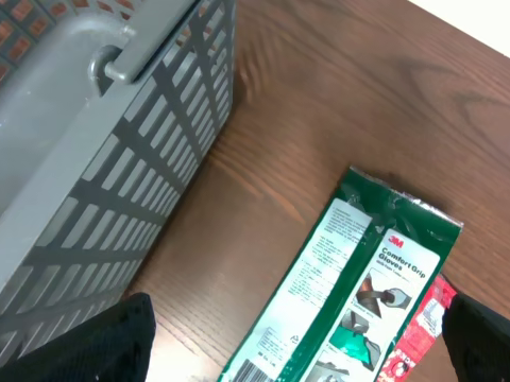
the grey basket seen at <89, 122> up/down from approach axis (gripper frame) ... 0.03 m up
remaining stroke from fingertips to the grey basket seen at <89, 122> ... 0.09 m
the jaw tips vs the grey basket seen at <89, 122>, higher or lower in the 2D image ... lower
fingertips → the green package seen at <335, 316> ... 0.28 m
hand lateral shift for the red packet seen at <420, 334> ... 0.13 m to the right
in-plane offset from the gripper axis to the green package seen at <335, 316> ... 0.04 m to the right, 0.20 m down
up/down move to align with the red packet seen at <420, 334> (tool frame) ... 0.22 m down
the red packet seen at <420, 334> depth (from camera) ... 0.36 m
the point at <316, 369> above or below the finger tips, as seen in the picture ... below
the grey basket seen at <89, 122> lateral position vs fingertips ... 0.10 m to the left
